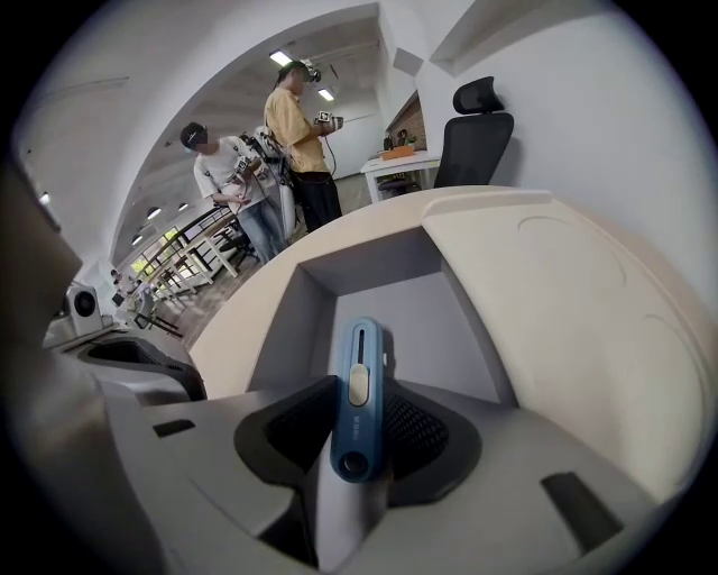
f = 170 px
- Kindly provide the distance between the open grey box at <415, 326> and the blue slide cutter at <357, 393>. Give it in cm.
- That's roughly 6.6 centimeters.
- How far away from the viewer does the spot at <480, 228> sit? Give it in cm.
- I'd say 9.5 centimeters.
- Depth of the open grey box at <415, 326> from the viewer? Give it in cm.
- The depth is 12.7 centimeters.
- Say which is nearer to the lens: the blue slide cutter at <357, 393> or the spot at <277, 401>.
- The spot at <277, 401> is nearer the lens.
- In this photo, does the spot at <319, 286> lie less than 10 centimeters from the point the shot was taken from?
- no
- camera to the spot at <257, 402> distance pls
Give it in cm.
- Roughly 6.1 centimeters.
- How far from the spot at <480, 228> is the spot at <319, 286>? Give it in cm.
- That's roughly 14.6 centimeters.
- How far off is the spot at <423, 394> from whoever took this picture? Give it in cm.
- 7.2 centimeters, roughly.
